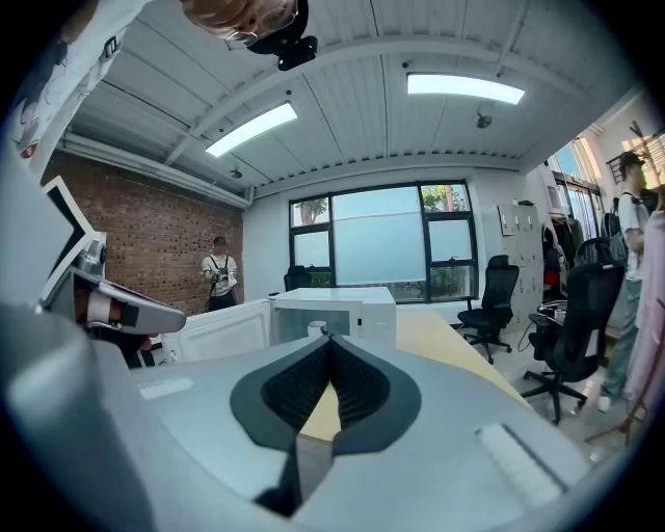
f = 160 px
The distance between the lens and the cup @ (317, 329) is 0.54 metres.
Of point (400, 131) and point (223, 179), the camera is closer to point (400, 131).
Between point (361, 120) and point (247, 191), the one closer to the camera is point (361, 120).
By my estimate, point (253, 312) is 0.47 metres from the camera.
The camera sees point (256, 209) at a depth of 3.36 metres.
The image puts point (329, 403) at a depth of 0.34 metres.
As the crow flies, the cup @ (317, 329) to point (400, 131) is 2.52 metres.
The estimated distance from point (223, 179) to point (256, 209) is 0.98 metres.
